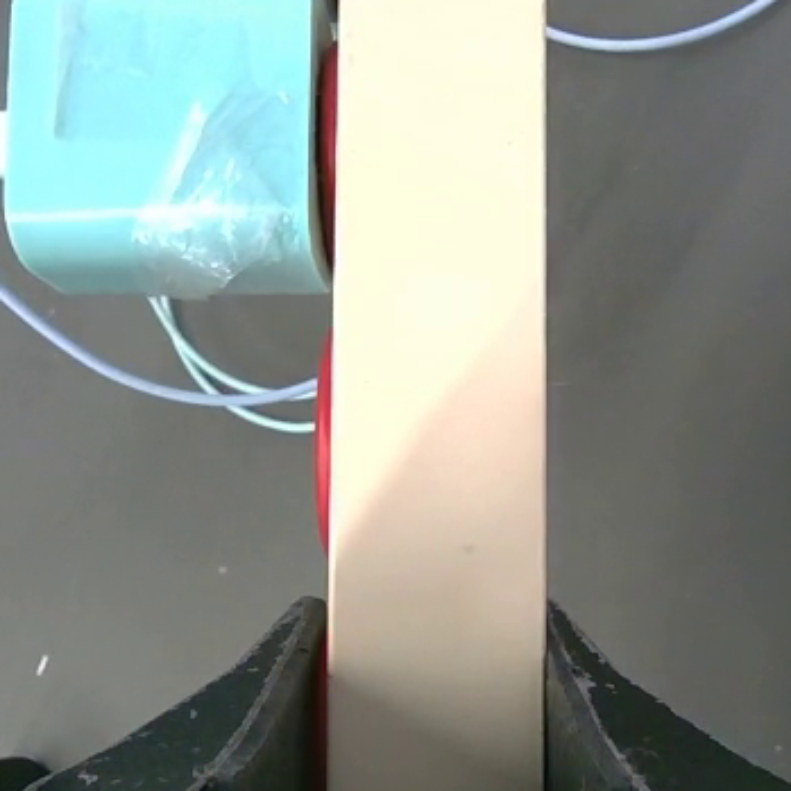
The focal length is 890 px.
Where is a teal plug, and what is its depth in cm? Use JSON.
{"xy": [164, 96], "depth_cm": 12.1}
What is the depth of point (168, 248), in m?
0.12
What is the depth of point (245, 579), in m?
0.29
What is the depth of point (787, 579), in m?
0.22
